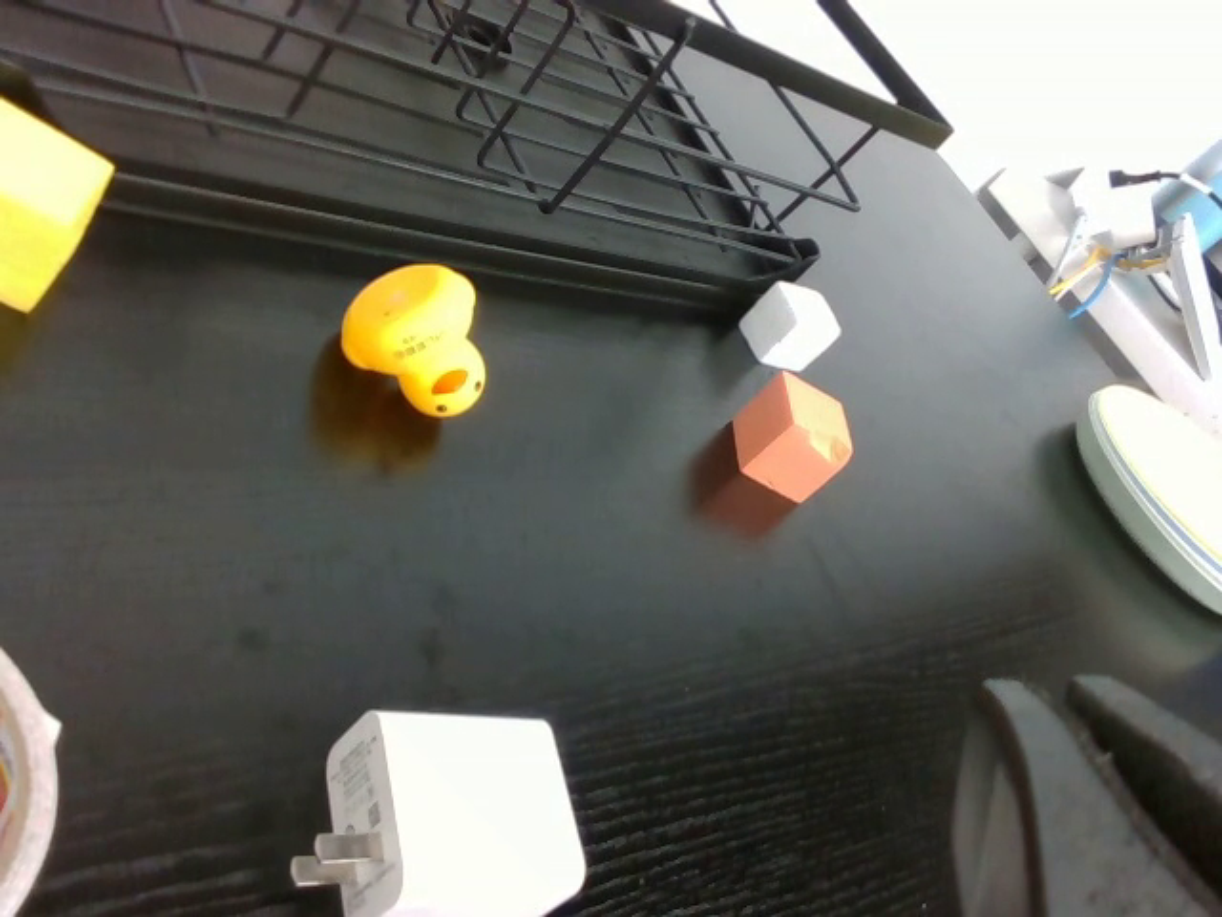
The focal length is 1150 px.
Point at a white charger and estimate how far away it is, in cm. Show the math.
Pixel: (449, 812)
Endpoints: (331, 813), (573, 813)
Span in pixels = 573 - 331 = 242 px
True span ≈ 5.9 cm
Depth = focal length * true span / span in pixels = 1150 * 5.9 / 242 = 28.0 cm
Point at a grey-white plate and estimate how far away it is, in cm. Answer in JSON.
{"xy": [1156, 480], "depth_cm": 76.5}
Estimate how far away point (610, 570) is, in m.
0.41
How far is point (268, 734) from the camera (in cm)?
28.8
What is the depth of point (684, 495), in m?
0.47
